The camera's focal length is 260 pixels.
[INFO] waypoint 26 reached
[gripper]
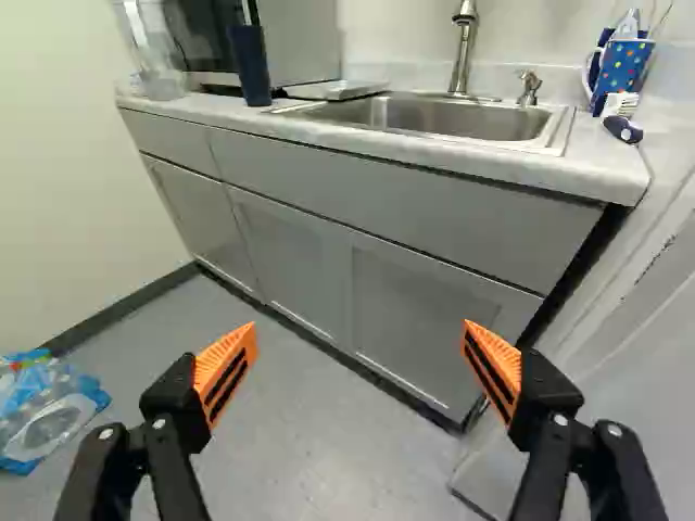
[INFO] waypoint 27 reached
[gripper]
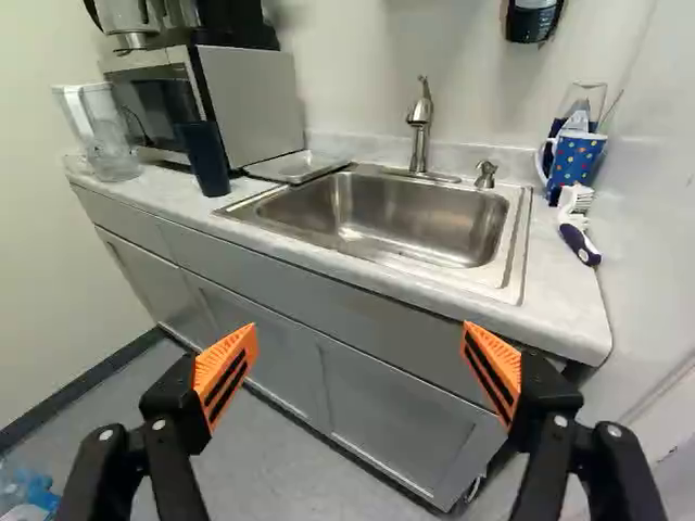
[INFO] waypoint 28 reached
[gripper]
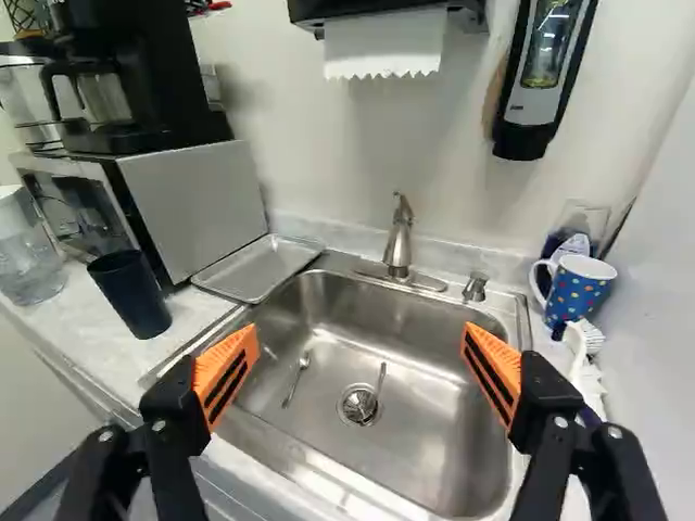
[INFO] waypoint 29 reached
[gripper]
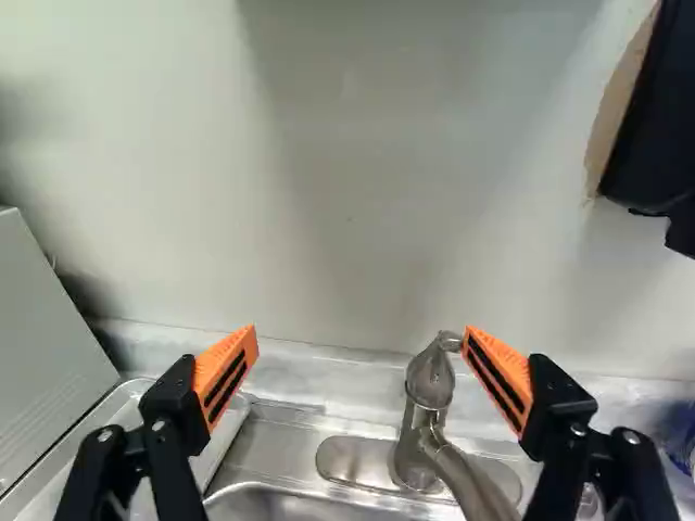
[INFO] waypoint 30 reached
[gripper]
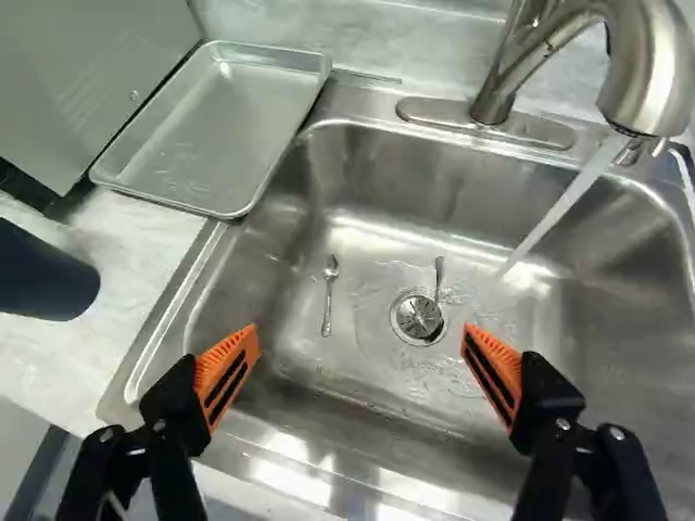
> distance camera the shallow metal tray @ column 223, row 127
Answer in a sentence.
The camera is 37.6 cm from the shallow metal tray @ column 223, row 127.
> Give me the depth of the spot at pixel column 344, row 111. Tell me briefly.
Approximately 38.9 cm.
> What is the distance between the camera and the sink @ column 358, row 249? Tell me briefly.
51.6 cm.
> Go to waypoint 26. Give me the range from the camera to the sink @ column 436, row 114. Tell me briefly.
Maybe 76.3 cm.
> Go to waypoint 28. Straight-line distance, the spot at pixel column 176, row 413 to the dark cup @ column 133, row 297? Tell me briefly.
About 48.4 cm, straight-line.
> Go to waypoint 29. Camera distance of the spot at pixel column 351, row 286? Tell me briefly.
33.6 cm or so.
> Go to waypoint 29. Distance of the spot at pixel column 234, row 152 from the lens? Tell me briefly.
Roughly 27.6 cm.
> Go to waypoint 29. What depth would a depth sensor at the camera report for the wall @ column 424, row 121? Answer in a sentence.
It's about 23.5 cm away.
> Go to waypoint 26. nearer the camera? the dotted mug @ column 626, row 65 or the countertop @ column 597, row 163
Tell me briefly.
The countertop, I think.
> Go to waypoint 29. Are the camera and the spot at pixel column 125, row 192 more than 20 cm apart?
Yes.
